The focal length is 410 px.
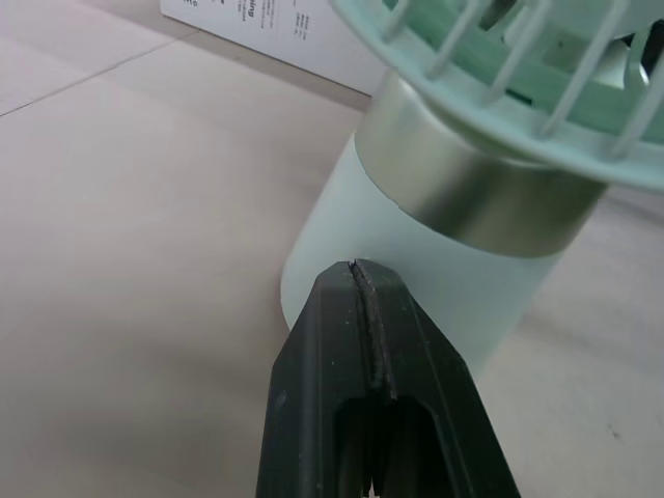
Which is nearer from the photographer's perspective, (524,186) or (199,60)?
(524,186)

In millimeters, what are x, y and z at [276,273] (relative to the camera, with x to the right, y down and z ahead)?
(-20, 10, 152)

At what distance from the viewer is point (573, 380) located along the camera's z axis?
0.148 meters

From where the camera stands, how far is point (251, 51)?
29.5cm

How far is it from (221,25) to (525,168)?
27.7cm

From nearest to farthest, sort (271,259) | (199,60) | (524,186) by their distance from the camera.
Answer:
(524,186)
(271,259)
(199,60)

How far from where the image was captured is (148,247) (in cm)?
14.7

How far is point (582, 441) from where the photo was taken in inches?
5.15

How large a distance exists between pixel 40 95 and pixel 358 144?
7.22 inches

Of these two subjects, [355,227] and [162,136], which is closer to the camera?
[355,227]

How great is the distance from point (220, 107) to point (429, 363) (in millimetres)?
207

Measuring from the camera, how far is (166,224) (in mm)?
157

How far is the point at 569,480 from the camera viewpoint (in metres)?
0.121

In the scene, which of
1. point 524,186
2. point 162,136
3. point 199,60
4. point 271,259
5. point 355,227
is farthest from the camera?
point 199,60

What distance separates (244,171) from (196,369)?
0.102 metres

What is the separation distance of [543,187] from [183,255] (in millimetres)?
117

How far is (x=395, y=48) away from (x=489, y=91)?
17 millimetres

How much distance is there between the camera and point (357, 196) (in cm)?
10.3

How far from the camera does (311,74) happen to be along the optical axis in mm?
293

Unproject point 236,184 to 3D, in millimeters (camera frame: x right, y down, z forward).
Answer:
(-42, -28, 183)

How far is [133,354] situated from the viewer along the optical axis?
116 millimetres

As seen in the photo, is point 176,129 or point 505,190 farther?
point 176,129

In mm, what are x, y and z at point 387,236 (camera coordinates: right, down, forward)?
(14, -2, 99)
